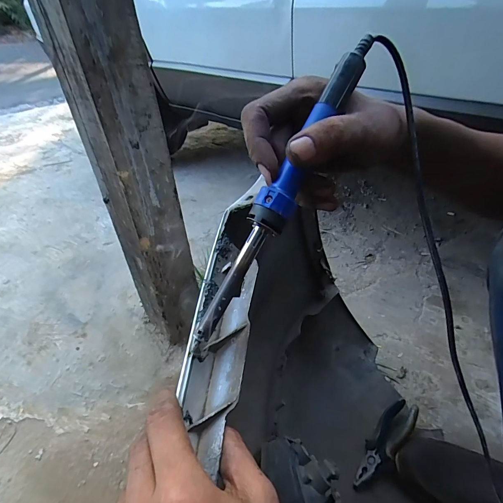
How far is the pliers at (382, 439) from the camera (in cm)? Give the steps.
Edge pixels: (406, 401), (354, 488)
Real size across the view ≈ 17.1 cm
Apparent size = √((406 - 354)² + (488 - 401)²) = 101 px
Focal length ≈ 320 px
Distance from the camera = focal length · real size / apparent size = 320 · 17.1 / 101 = 54.2 cm
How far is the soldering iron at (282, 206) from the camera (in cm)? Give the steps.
Edge pixels: (373, 38), (191, 343)
Real size across the view ≈ 23.6 cm
Apparent size = √((373 - 191)² + (343 - 38)²) = 355 px
Distance from the camera = focal length · real size / apparent size = 320 · 23.6 / 355 = 21.3 cm
